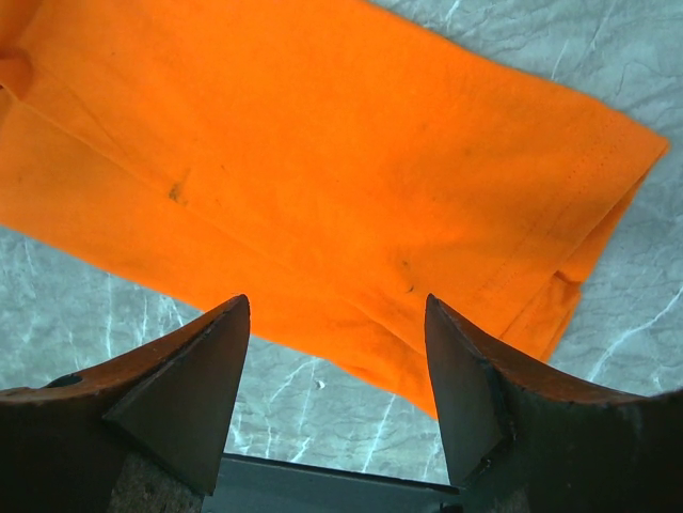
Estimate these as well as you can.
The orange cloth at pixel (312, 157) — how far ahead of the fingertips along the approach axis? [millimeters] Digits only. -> 89
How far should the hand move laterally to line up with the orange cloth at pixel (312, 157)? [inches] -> 0.6 left
